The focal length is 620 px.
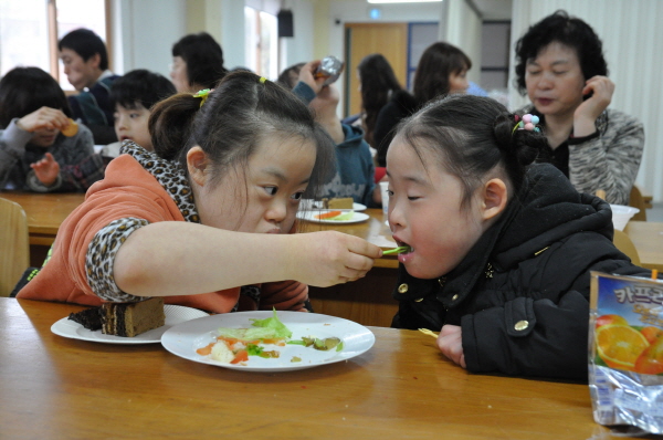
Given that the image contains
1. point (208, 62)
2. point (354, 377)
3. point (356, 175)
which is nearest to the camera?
point (354, 377)

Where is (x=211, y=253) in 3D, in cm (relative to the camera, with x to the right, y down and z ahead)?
(-17, 5, 89)

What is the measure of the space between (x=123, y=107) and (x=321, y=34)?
8.98 metres

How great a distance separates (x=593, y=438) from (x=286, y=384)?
0.37 metres

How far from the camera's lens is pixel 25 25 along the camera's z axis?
5152 millimetres

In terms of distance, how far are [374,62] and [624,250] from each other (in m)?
3.80

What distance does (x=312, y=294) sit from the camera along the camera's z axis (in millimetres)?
2078

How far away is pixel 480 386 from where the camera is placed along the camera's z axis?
82cm

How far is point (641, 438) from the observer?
2.24ft

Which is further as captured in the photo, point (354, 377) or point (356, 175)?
point (356, 175)

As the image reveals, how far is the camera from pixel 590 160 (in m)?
2.44

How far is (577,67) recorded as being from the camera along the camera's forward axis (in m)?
2.62

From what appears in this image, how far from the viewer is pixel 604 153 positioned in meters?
2.51

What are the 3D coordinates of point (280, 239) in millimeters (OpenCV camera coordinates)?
(-77, 29, 938)

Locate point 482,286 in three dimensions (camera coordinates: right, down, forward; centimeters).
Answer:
(27, 12, 112)

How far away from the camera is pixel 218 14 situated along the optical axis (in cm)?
761

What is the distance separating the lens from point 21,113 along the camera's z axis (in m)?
3.11

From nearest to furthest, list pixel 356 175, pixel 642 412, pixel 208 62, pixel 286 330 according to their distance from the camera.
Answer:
pixel 642 412 → pixel 286 330 → pixel 356 175 → pixel 208 62

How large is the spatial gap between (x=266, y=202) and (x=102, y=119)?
329 centimetres

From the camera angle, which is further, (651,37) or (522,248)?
(651,37)

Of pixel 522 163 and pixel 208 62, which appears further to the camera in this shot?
pixel 208 62

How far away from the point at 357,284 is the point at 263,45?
854 centimetres

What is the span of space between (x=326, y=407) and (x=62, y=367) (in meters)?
0.37
